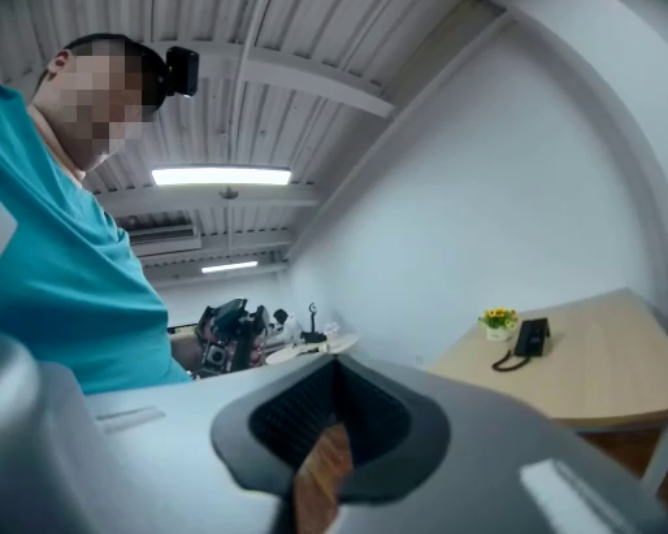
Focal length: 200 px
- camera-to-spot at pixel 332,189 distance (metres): 2.31
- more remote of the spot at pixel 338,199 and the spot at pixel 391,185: spot at pixel 338,199
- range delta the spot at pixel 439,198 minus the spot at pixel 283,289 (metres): -3.70
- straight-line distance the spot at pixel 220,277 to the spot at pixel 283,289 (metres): 1.60
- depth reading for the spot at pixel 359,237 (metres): 2.16
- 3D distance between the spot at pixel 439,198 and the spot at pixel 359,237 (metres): 1.02
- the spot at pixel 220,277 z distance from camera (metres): 4.26
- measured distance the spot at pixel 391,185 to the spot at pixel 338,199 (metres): 0.89
